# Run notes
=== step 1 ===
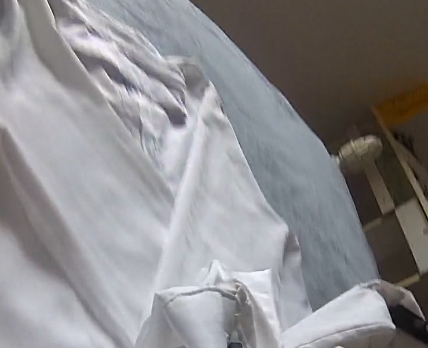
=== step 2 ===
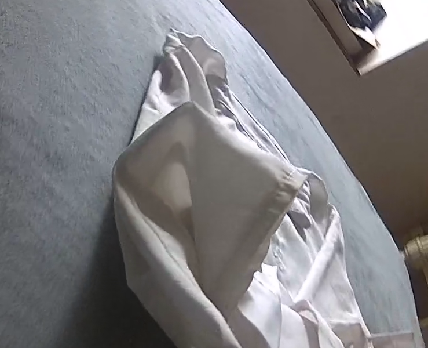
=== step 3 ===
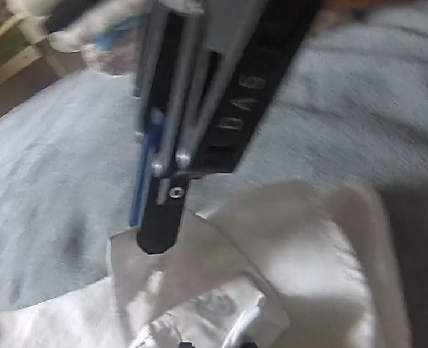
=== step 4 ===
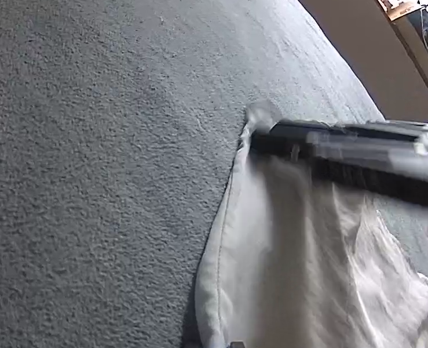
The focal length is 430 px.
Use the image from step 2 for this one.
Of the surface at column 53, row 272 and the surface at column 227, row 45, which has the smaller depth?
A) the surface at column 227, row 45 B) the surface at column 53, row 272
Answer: B
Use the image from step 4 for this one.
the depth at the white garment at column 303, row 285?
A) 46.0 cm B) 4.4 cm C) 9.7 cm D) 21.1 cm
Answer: D
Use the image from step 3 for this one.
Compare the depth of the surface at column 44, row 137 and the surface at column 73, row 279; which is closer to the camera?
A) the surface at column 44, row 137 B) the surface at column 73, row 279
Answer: B
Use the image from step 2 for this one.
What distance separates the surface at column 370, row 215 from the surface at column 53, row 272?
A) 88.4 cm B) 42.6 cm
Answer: A
